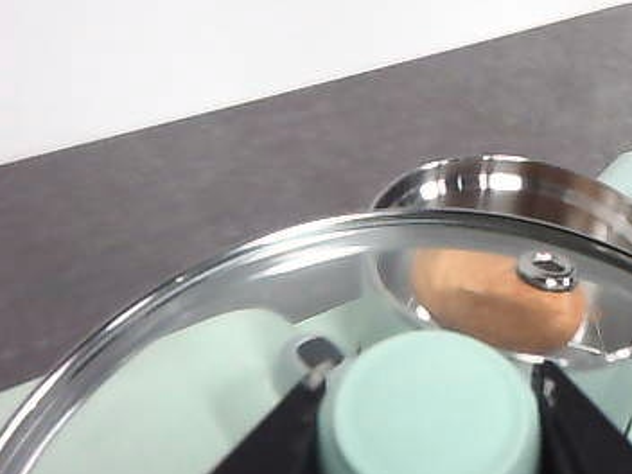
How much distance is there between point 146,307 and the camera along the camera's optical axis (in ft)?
0.599

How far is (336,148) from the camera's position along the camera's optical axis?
2.347 feet

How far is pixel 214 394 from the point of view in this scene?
18.0 cm

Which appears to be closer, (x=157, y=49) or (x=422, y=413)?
(x=422, y=413)

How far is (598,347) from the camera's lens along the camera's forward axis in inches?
8.40

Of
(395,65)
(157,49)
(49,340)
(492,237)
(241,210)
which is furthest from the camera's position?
(395,65)

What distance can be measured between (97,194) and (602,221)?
38.9 centimetres

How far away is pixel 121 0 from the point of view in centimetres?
66.1

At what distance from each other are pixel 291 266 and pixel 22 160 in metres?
0.555

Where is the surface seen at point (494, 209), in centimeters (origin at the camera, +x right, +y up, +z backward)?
(10.4, 1.6, -46.6)

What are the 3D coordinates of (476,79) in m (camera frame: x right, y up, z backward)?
(0.165, 0.163, -0.824)

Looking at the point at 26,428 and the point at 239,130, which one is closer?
the point at 26,428

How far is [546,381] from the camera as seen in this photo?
0.360 feet

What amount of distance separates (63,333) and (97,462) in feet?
1.277

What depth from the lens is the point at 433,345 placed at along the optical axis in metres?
0.115

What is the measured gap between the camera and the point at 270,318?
192 mm

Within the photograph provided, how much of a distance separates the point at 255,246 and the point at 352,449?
0.308 ft
